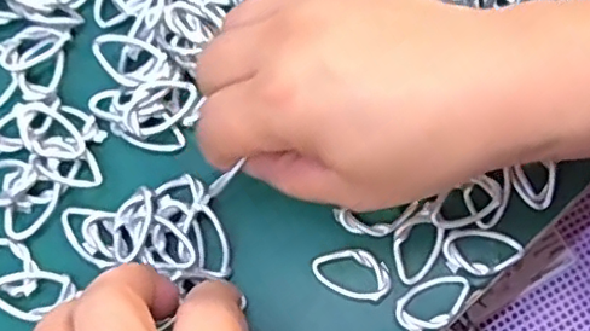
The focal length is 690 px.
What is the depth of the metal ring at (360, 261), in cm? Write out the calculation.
Endpoints: (312, 260), (390, 289)
Actual size: about 3.3 cm
Size in the image = sqrt((390 - 312)^2 + (289 - 260)^2) = 83 px
Depth = focal length * actual size / size in the image = 690 * 3.3 / 83 = 27.4 cm
